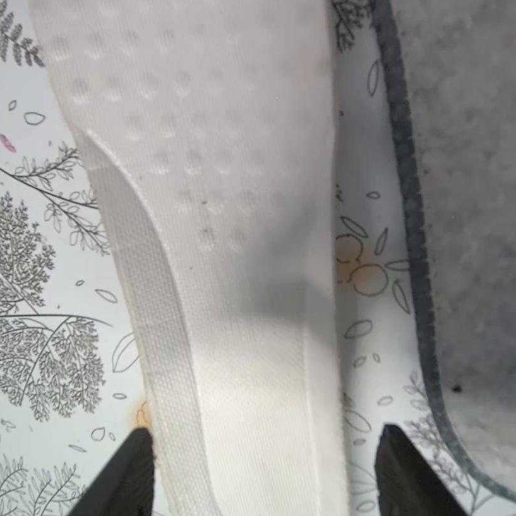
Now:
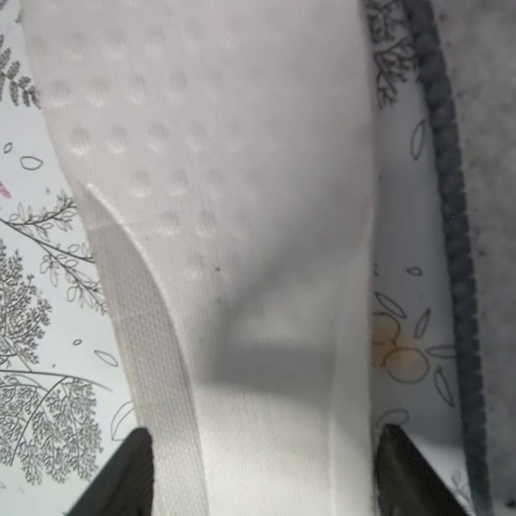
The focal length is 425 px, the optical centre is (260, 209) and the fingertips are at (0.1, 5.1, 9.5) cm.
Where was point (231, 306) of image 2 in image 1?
[217, 236]
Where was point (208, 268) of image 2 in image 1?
[196, 202]
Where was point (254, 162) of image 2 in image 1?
[234, 102]
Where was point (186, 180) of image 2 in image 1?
[175, 123]
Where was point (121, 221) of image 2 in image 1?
[118, 163]
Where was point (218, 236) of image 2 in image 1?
[204, 172]
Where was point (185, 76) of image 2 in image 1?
[172, 29]
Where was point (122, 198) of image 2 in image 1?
[119, 142]
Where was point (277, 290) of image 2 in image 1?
[258, 217]
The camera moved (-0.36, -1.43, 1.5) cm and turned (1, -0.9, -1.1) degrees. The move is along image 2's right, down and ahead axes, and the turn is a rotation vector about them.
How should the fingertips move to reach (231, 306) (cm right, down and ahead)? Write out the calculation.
Same point in image 1: (217, 236)
Lens distortion: small
Corrected for the turn = (217, 236) rotated by (-1, 0.9, 1.1) degrees = (223, 243)
Parallax in y = 243 - 306 = -63 px
Pixels from centre = 243 - 209 = 34 px
Depth = (focal length * move down - pixels from centre * move ahead) / parallax = (425 * (-1.43) - 34 * 1.5) / (-63) = (-607.75 - 51) / (-63) = -658.75 / (-63) = 10.5 cm
Right of the camera: about -0.7 cm
Down from the camera: about 2.2 cm
From the fingertips = (right, down, depth) - fingertips = (-0.7, 2.2, 10.5) - (0.1, 5.1, 9.5) = (-0.8, -2.9, 1.0) cm
Would the fingertips close on that exact spot? no
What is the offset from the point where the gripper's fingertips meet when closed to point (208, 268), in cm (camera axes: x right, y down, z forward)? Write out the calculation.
Same point in image 1: (196, 202)
Lens distortion: small
Corrected for the turn = (196, 202) rotated by (-1, 0.9, 1.1) degrees = (203, 208)
Parallax in y = 208 - 268 = -60 px
Pixels from centre = 208 - 209 = -1 px
Depth = (focal length * move down - pixels from centre * move ahead) / parallax = (425 * (-1.43) - (-1) * 1.5) / (-60) = (-607.75 - (-1.5)) / (-60) = -606.25 / (-60) = 10.1 cm
Right of the camera = (x - centre x) * depth / focal length = (208 - 260) * 10.1 / 425 = -1.2 cm
Down from the camera = (y - centre y) * depth / focal length = (268 - 209) * 10.1 / 425 = 1.4 cm
From the fingertips = (right, down, depth) - fingertips = (-1.2, 1.4, 10.1) - (0.1, 5.1, 9.5) = (-1.3, -3.7, 0.6) cm
Would the fingertips close on that exact spot? no
